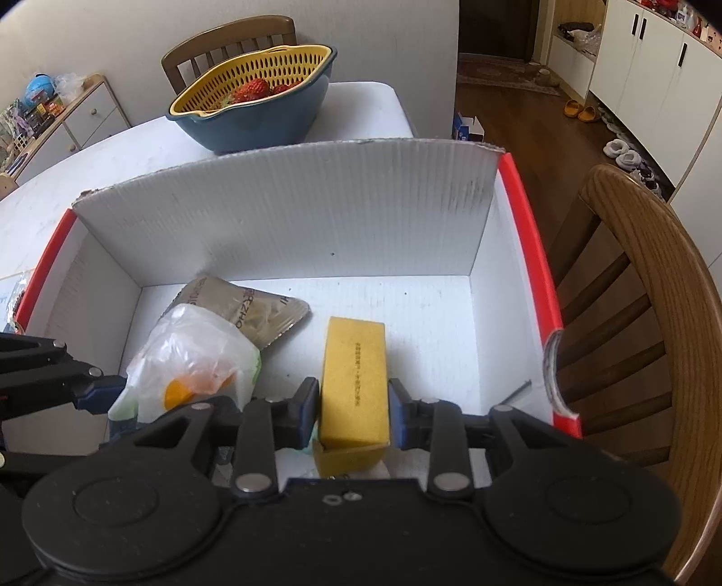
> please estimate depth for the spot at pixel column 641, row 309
27.0 cm
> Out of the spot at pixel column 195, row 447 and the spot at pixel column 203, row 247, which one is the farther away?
the spot at pixel column 203, row 247
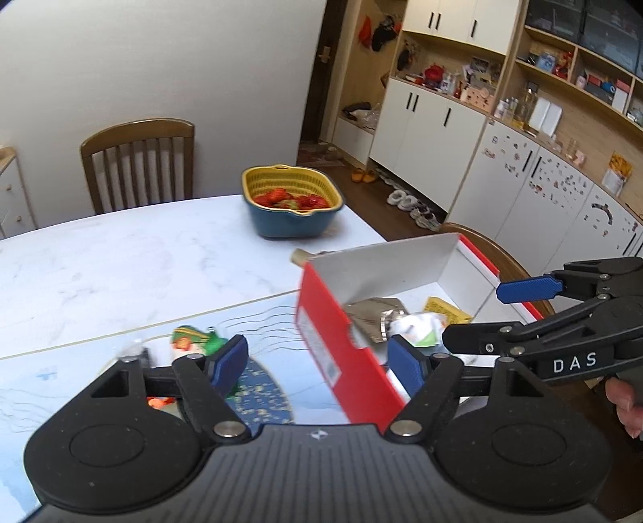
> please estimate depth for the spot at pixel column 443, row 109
186.5 cm
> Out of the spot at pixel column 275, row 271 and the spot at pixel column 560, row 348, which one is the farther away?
the spot at pixel column 275, row 271
